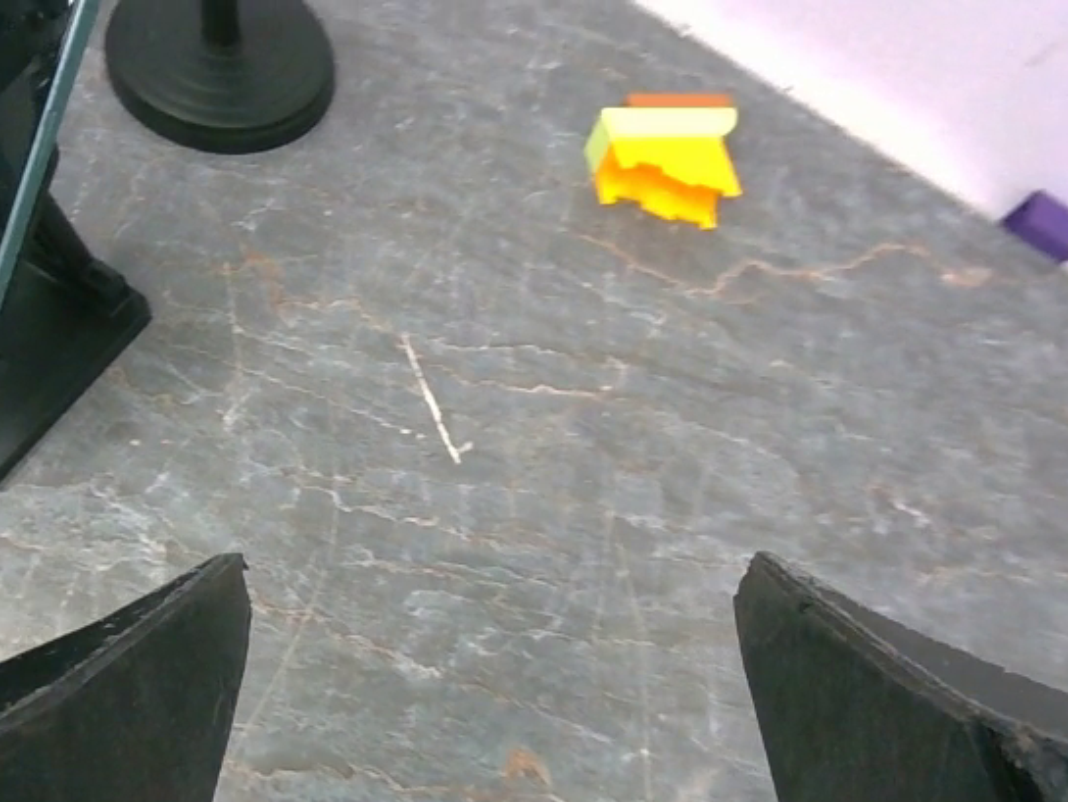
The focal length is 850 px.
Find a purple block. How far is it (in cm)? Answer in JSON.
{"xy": [1051, 226], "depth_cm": 52.3}
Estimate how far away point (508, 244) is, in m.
0.438
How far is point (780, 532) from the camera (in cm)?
41.4
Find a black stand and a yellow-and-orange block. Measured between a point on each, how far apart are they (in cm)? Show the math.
Black stand: at (220, 63), depth ≈ 41.6 cm
Yellow-and-orange block: at (659, 157), depth ≈ 44.2 cm
Gap across the image ≈ 22.5 cm
Depth gap = 44.2 − 41.6 = 2.6 cm
Total distance = √(gap across the image² + depth gap²) = √(22.5² + 2.6²) = 22.6 cm
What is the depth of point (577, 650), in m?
0.369
